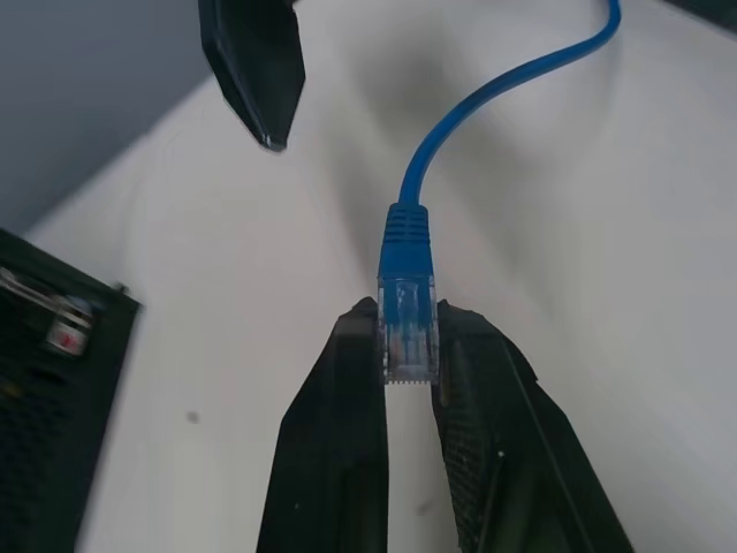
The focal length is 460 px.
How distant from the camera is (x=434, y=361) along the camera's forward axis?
0.273 ft

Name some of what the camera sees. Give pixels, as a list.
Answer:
- blue ethernet cable [405, 302]

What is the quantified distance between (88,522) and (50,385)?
0.07 metres

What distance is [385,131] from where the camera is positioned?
0.831 ft

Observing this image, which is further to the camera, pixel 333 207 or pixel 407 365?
pixel 333 207

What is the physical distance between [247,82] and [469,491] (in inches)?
3.98

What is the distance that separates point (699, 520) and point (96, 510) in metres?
0.26

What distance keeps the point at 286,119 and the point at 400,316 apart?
0.06 meters

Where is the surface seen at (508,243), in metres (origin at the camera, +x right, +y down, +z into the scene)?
(0.052, -0.014, 0.175)

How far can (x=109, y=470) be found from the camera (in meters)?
0.24

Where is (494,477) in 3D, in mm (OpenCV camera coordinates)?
(17, 27, 61)

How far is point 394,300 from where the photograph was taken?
0.09 meters

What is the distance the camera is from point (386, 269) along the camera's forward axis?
92mm

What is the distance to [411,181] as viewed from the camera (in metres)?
0.11

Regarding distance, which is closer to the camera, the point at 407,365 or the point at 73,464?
the point at 407,365

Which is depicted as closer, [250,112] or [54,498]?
[250,112]

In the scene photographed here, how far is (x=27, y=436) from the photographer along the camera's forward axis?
0.723 feet

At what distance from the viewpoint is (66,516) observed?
0.22 meters
